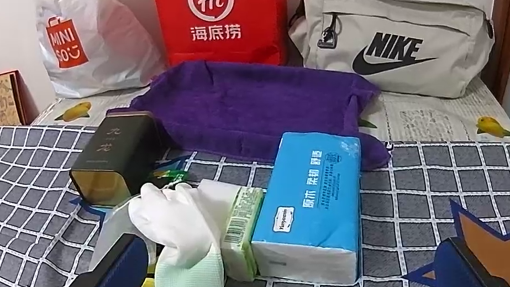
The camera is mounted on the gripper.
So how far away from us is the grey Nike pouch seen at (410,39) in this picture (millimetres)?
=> 524 millimetres.
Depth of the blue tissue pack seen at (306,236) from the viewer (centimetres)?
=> 26.9 centimetres.
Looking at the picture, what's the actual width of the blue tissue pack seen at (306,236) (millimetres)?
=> 85 millimetres.
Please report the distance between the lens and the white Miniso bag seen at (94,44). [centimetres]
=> 51.2 centimetres.
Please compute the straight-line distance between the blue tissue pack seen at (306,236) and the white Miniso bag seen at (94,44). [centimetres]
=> 49.9 centimetres.
